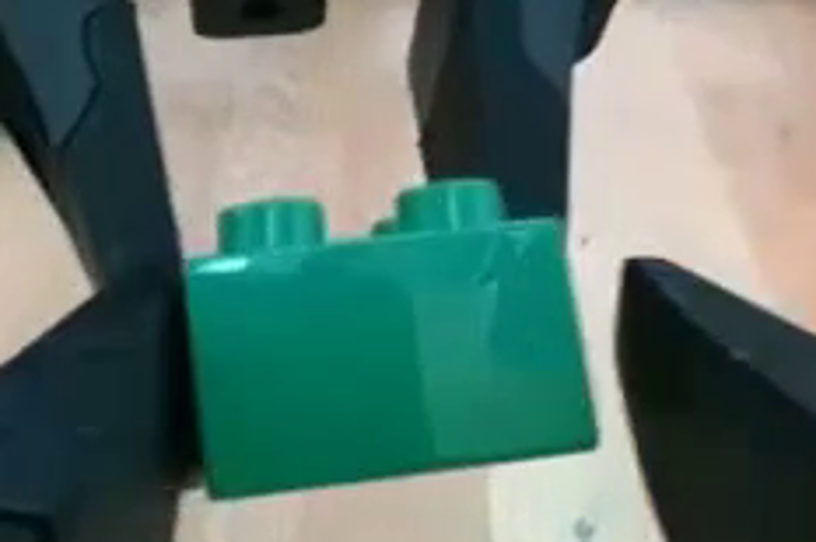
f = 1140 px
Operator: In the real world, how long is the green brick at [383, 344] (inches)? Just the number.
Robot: 1.3
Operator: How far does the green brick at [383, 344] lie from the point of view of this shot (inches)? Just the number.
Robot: 3.8
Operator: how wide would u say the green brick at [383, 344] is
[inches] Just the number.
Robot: 0.8
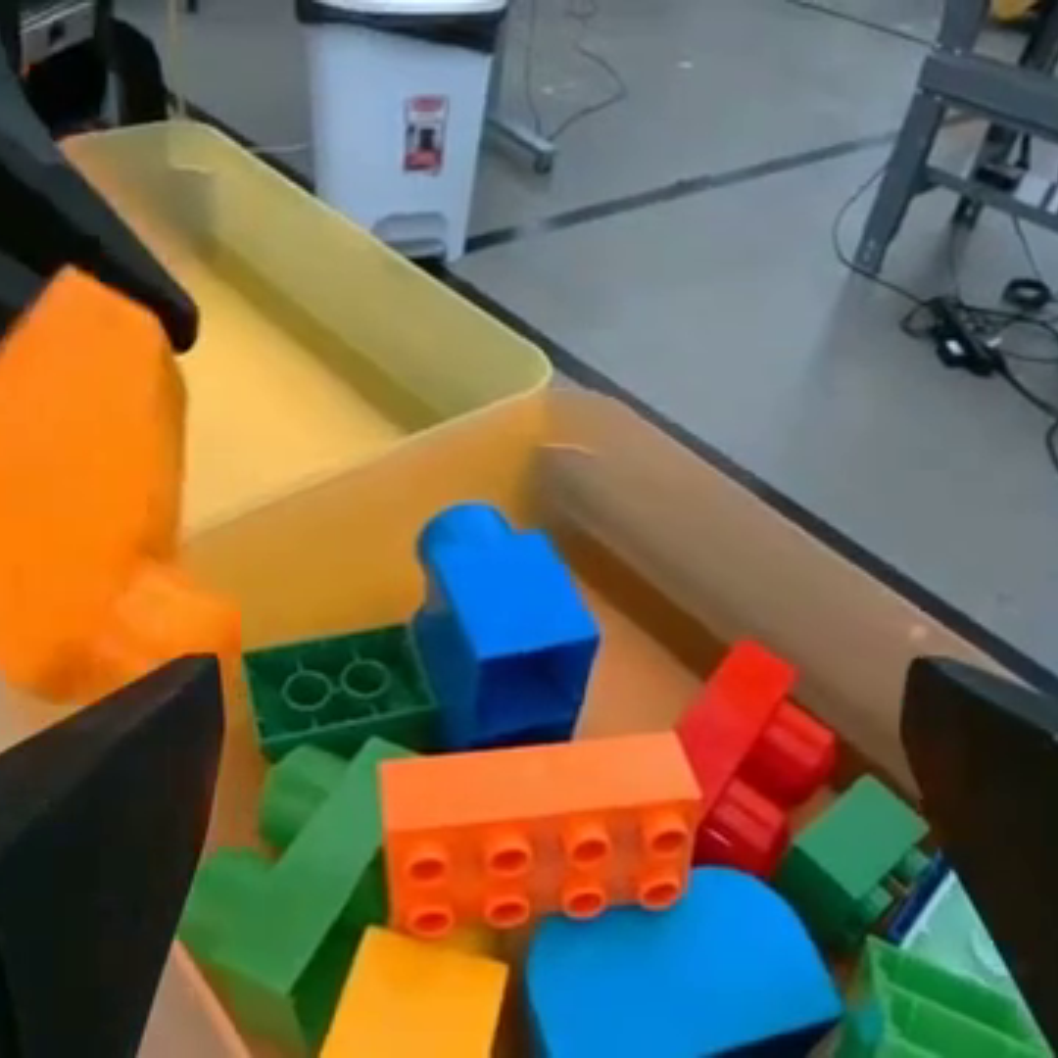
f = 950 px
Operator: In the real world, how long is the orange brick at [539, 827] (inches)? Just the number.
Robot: 2.5
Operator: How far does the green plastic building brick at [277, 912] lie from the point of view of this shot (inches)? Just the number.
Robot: 7.9
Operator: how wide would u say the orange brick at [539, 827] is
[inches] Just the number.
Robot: 1.3
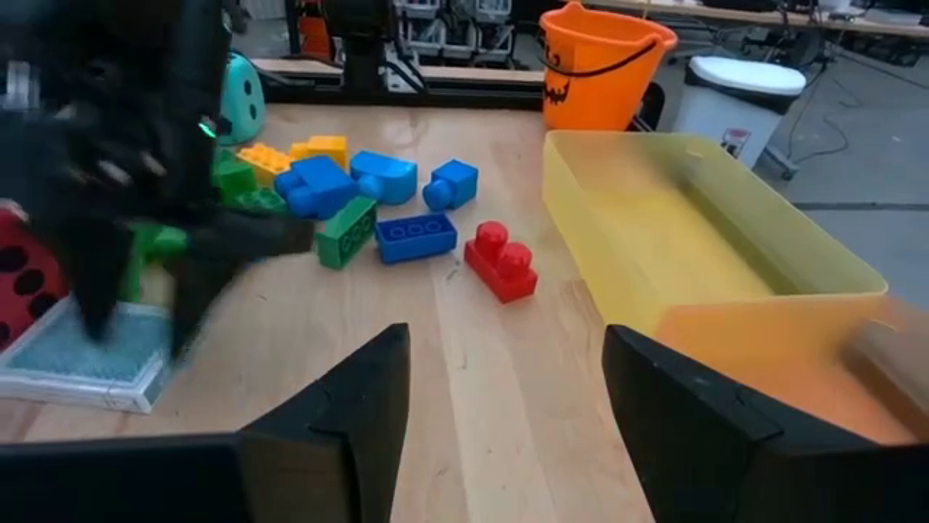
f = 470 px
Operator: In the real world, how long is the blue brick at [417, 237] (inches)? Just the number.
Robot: 2.6
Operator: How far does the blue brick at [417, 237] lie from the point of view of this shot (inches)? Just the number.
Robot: 15.0
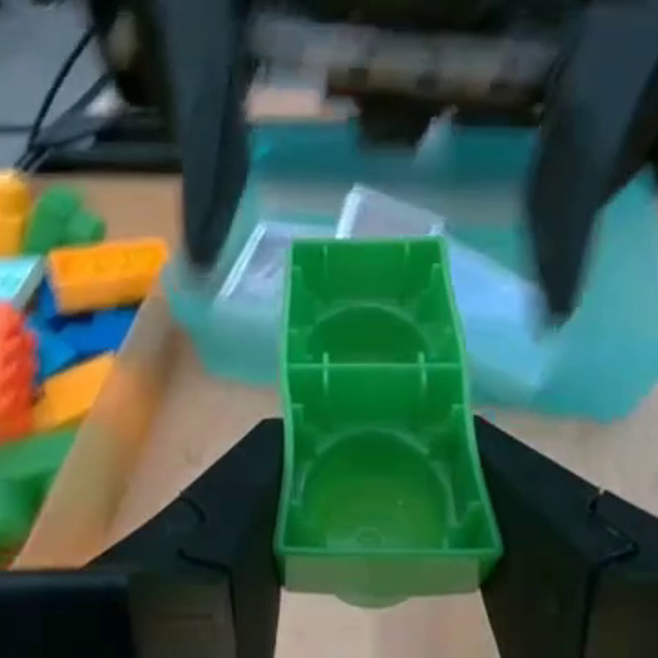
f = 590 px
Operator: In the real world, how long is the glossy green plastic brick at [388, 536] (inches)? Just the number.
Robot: 2.5
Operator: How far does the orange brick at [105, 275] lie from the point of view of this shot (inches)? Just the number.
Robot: 12.7
